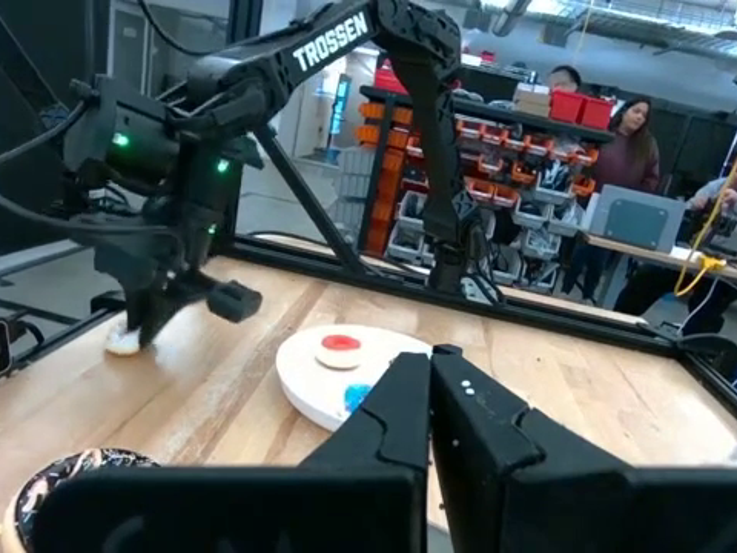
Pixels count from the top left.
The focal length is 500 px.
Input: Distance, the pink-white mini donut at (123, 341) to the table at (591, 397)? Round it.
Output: approx. 50 cm
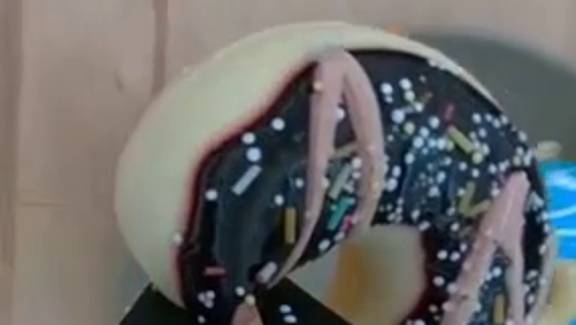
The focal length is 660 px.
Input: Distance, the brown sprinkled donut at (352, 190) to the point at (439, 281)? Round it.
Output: approx. 3 cm
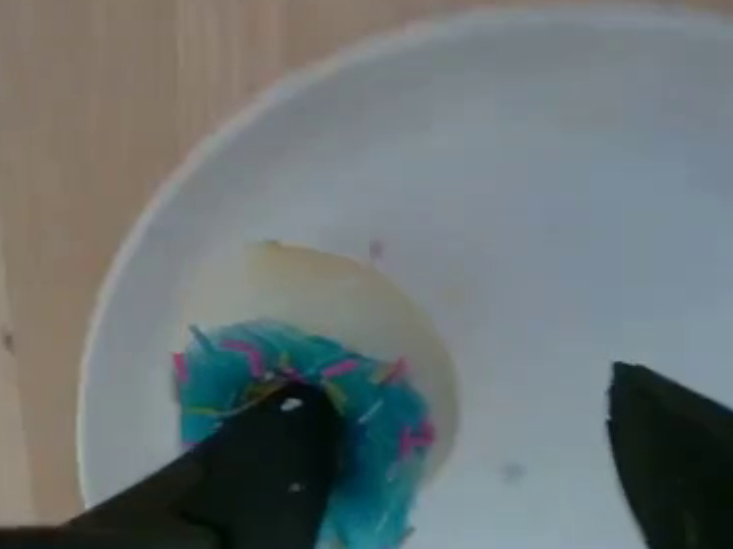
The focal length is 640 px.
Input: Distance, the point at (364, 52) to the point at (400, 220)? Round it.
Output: approx. 3 cm
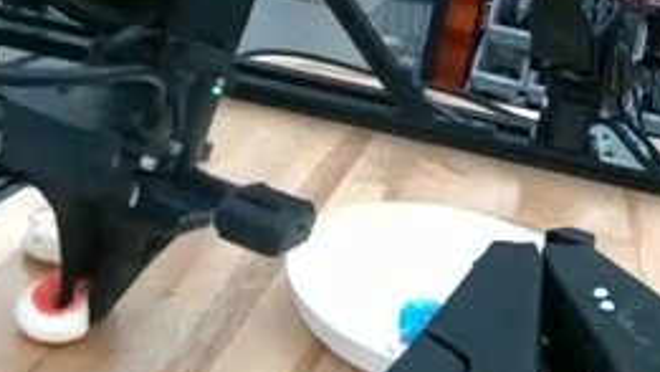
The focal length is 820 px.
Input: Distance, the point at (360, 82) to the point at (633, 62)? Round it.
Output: approx. 27 cm
